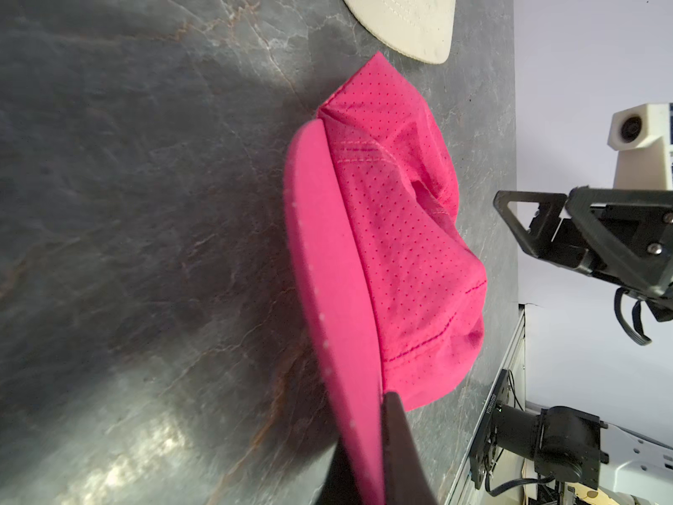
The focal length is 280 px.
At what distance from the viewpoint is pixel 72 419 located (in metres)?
0.098

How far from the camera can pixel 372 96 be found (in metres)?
0.156

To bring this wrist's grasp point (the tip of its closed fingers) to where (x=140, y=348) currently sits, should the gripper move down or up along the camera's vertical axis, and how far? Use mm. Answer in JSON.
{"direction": "up", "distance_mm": 18}

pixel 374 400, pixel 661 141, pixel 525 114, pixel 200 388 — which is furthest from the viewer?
pixel 525 114

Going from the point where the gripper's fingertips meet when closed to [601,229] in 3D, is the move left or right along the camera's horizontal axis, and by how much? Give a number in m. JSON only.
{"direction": "right", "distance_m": 0.151}

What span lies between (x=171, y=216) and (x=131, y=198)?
0.043ft

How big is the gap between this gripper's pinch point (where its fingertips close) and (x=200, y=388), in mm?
71

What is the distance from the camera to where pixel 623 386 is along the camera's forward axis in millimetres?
580

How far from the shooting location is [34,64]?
0.289 ft

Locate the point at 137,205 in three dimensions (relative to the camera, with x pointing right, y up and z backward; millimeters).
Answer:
(-68, 15, -106)

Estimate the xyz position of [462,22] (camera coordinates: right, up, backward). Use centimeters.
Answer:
(14.3, 24.4, -30.4)

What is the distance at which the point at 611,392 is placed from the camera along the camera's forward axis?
1.965ft

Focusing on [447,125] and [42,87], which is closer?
[42,87]

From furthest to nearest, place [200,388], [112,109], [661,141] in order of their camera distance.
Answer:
1. [661,141]
2. [200,388]
3. [112,109]

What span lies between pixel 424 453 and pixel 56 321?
303 mm

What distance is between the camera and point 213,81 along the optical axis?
0.121m

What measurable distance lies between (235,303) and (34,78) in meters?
0.090

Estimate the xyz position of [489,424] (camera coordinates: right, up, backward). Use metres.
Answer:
(0.242, -0.253, -0.426)

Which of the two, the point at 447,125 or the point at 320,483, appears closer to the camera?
the point at 320,483

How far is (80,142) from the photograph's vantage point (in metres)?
0.095

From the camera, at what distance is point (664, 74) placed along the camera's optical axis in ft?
1.294

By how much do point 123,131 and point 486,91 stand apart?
16.76 inches

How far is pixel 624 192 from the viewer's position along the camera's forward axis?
0.512ft

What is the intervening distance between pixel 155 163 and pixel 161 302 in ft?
0.155

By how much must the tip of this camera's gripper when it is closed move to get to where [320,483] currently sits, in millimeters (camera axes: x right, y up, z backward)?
(-19, -82, -81)

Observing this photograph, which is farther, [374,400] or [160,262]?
[160,262]
